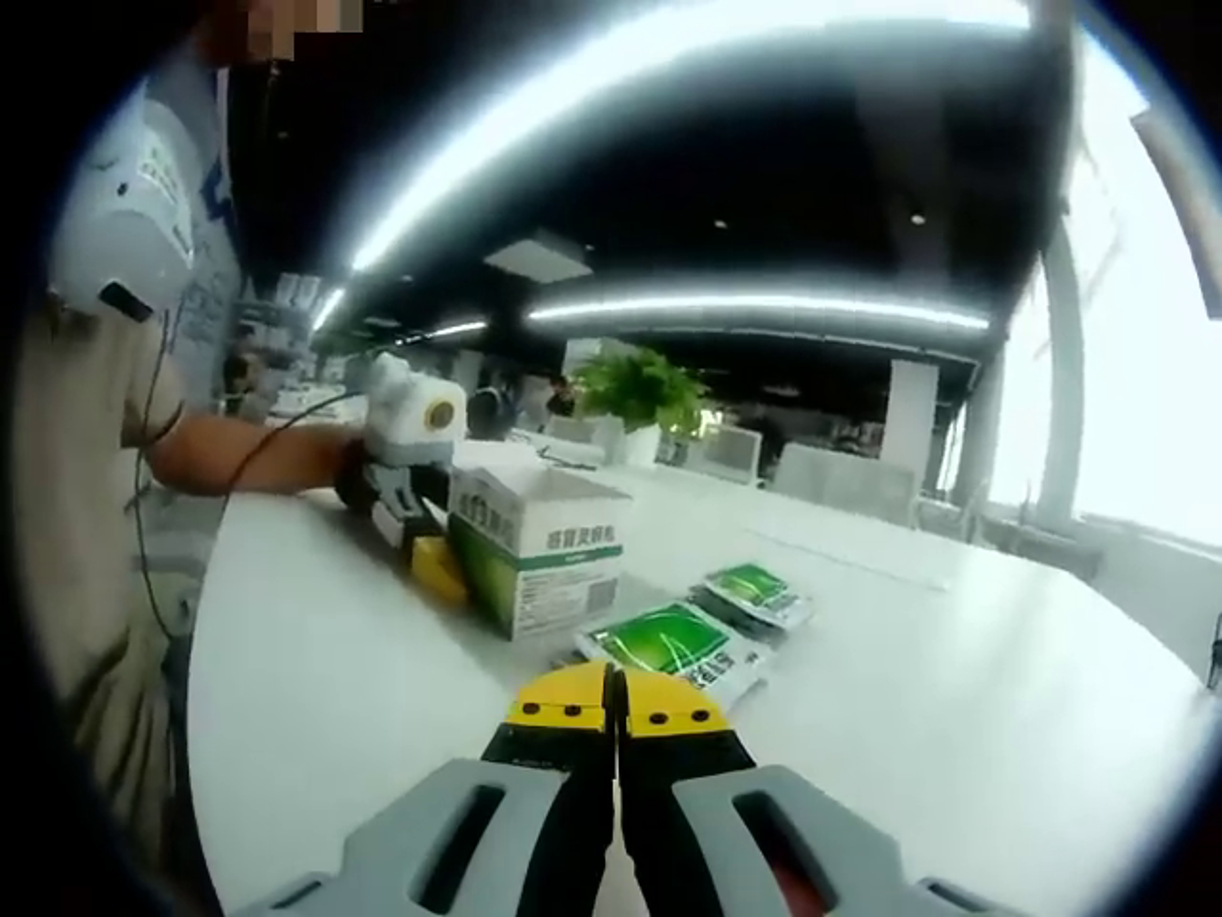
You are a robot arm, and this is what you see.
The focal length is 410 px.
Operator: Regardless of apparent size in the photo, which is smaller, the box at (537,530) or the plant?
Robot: The box.
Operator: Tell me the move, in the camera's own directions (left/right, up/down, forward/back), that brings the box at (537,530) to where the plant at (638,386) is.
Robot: Right by 6.1 cm, up by 22.7 cm, forward by 76.9 cm.
